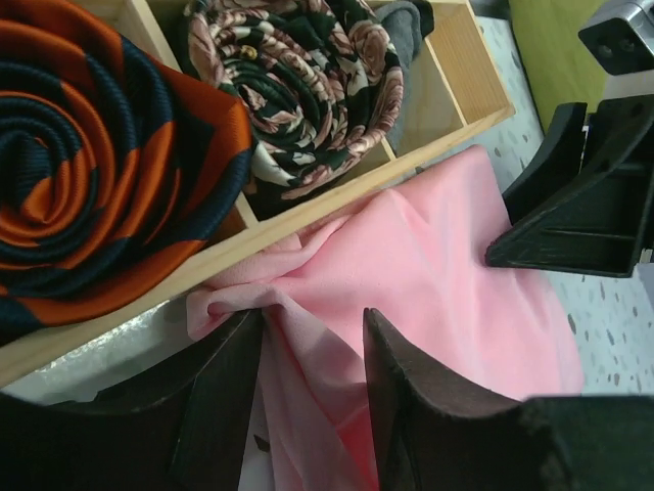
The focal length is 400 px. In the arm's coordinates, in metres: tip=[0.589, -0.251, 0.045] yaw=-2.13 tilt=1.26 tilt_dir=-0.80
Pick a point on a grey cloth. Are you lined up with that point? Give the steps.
Grey cloth: pixel (401, 17)
Going straight down, the gripper lands at: (311, 314)
Error right in the picture ≈ 0.028 m
Error up in the picture ≈ 0.142 m
Picture right, in the arm's axes = (cos(yaw), sin(yaw)) = (cos(-2.13), sin(-2.13)) = (-0.531, -0.848)
Picture up, in the arm's axes = (-sin(yaw), cos(yaw)) = (0.848, -0.531)
Move = error right × picture right + error up × picture up = 0.028 × (-0.531, -0.848) + 0.142 × (0.848, -0.531) = (0.106, -0.099) m
Target = tip + move = (0.589, -0.251) + (0.106, -0.099) = (0.695, -0.350) m
Length of the move = √(0.106² + (-0.099)²) = 0.145 m
Lined up (within 0.02 m)? 0.145 ≥ 0.02, so no
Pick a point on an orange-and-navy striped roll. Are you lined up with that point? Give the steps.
Orange-and-navy striped roll: pixel (126, 153)
Going straight down, the gripper lands at: (311, 314)
Error right in the picture ≈ -0.074 m
Error up in the picture ≈ 0.026 m
Picture right, in the arm's axes = (cos(yaw), sin(yaw)) = (cos(-2.13), sin(-2.13)) = (-0.531, -0.848)
Picture up, in the arm's axes = (-sin(yaw), cos(yaw)) = (0.848, -0.531)
Move = error right × picture right + error up × picture up = -0.074 × (-0.531, -0.848) + 0.026 × (0.848, -0.531) = (0.061, 0.049) m
Target = tip + move = (0.589, -0.251) + (0.061, 0.049) = (0.650, -0.202) m
Length of the move = √(0.061² + 0.049²) = 0.078 m
Lined up (within 0.02 m)? 0.078 ≥ 0.02, so no
